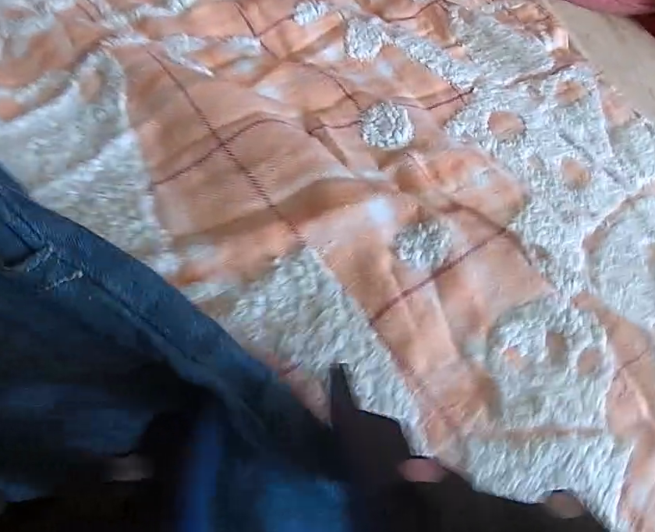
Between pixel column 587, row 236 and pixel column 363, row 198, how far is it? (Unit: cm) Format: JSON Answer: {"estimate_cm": 13}
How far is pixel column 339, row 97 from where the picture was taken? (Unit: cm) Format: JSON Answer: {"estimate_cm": 20}
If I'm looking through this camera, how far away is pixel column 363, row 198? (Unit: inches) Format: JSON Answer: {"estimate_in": 7}
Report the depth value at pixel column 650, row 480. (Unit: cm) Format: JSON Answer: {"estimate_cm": 15}
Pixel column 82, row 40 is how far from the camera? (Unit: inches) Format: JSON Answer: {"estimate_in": 7}
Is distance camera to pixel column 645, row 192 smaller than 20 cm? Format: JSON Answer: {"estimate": false}
